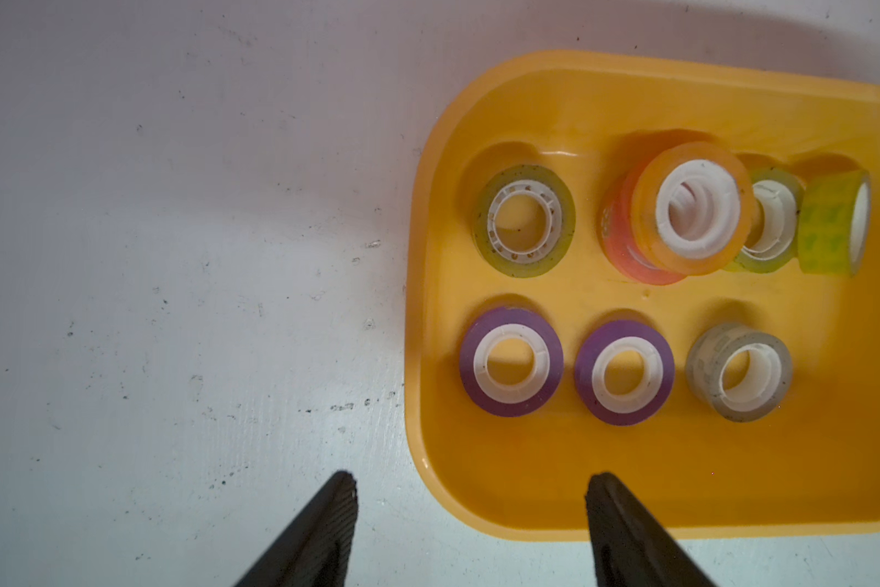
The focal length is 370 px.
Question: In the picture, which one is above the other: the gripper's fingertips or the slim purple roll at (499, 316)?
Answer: The slim purple roll at (499, 316).

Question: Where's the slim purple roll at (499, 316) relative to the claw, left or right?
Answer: Right.

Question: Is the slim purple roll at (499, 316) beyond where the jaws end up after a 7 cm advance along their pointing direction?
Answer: Yes.

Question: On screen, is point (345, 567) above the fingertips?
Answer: No.

